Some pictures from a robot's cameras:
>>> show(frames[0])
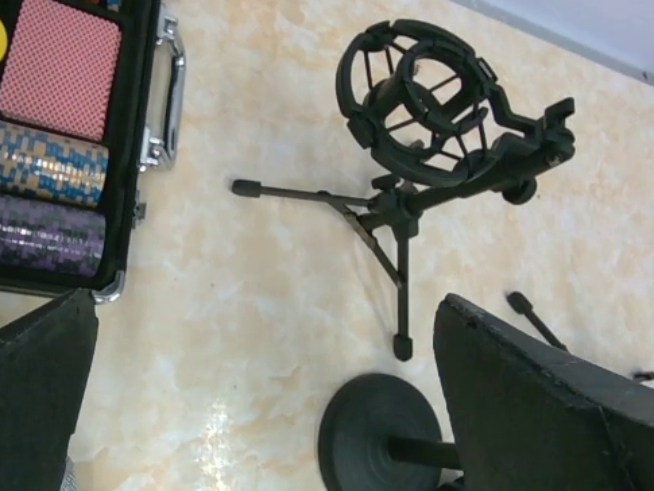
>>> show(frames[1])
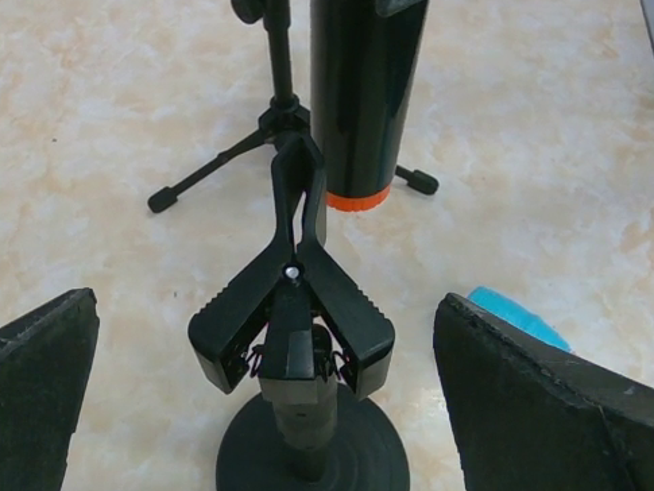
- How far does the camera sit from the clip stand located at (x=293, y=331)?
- 14.6 cm
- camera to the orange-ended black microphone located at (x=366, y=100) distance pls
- 18.7 cm
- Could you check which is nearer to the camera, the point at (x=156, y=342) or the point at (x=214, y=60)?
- the point at (x=156, y=342)
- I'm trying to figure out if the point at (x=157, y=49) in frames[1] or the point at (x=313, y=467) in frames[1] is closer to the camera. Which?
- the point at (x=313, y=467) in frames[1]
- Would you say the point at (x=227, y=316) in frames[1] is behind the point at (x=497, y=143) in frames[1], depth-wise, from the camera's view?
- no
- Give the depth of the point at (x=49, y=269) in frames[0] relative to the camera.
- 32.1 cm
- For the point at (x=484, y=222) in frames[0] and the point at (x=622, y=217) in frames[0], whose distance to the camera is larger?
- the point at (x=622, y=217) in frames[0]
